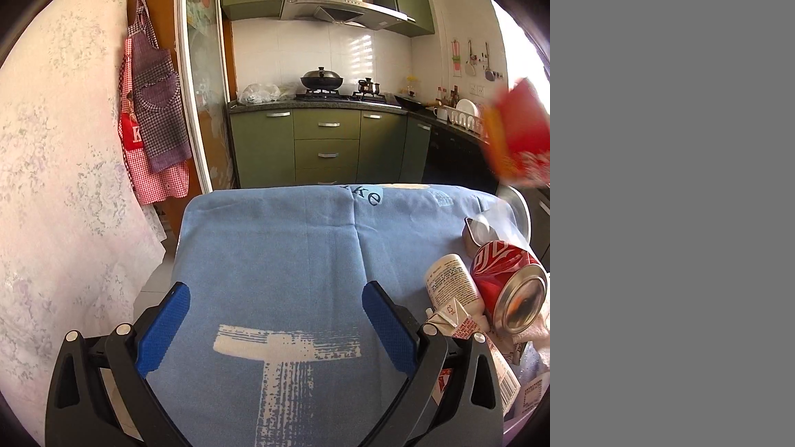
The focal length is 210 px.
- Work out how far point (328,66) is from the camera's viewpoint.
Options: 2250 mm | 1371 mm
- 1371 mm
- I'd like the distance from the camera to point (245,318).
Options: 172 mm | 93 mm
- 172 mm
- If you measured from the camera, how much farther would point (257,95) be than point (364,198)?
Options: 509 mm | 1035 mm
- 1035 mm
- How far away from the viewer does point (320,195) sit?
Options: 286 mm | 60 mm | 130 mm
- 286 mm
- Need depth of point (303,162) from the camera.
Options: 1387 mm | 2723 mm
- 1387 mm
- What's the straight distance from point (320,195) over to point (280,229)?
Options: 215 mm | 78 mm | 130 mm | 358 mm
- 78 mm
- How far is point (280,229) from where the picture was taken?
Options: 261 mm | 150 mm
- 261 mm
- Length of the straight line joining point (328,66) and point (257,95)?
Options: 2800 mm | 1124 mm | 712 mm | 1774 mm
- 712 mm
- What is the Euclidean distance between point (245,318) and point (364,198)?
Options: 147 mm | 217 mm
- 217 mm
